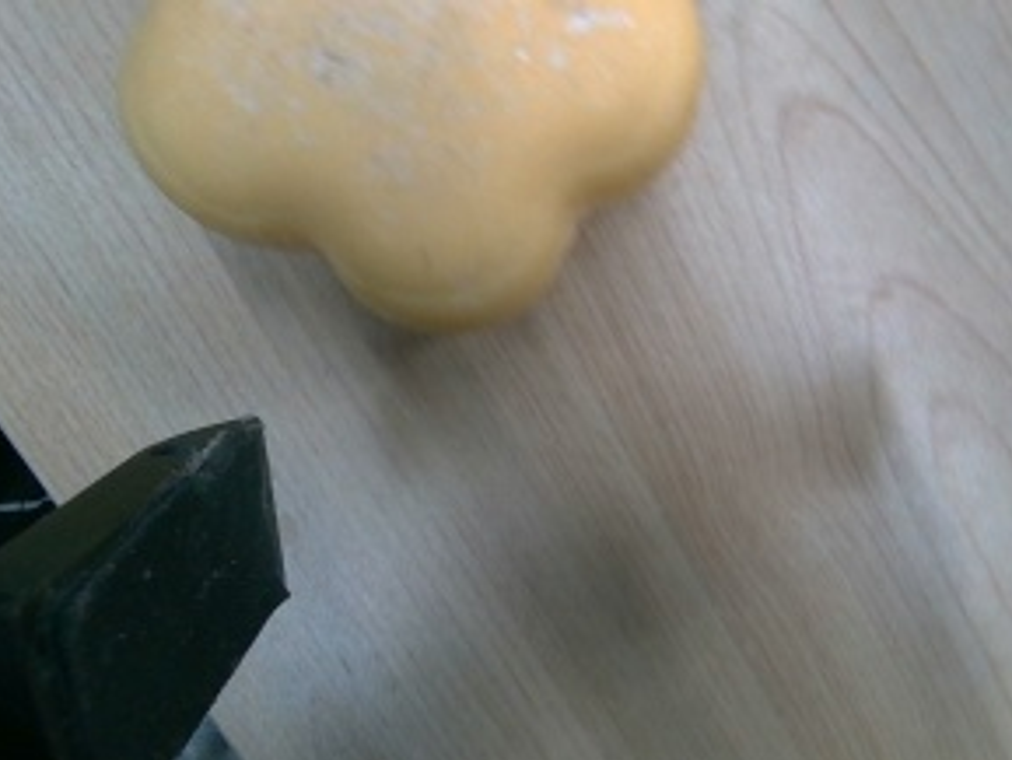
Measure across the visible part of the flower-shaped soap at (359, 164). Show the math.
Actual span: about 5.7 cm
Edge pixels: (145, 164), (663, 164)
Apparent span = 663 - 145 = 518 px
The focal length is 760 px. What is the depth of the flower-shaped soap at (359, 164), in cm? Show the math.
Distance from the camera = focal length * actual span / apparent span = 760 * 5.7 / 518 = 8.4 cm
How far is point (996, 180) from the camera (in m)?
0.116
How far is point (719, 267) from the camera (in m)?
0.117
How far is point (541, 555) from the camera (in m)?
0.123
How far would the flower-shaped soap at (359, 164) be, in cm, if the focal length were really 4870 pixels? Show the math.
Distance from the camera = focal length * actual span / apparent span = 4870 * 5.7 / 518 = 53.6 cm
